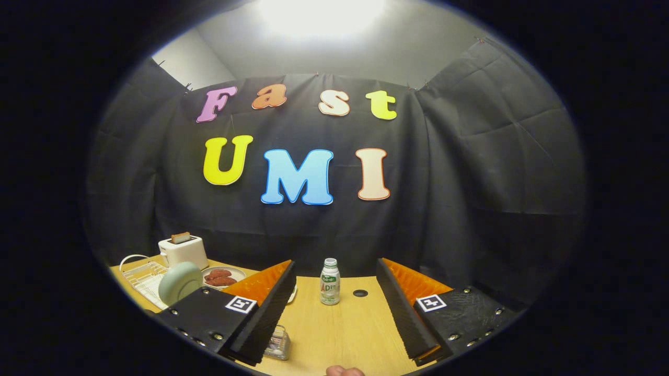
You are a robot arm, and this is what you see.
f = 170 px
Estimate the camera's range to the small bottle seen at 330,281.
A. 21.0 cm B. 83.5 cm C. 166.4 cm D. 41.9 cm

D.

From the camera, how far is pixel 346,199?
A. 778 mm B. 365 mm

A.

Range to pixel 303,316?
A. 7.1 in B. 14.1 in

B.

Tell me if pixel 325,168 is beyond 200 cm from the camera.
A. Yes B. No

B.

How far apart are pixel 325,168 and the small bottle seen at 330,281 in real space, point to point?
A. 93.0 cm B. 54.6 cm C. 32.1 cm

B.

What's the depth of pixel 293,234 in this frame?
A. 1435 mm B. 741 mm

B.

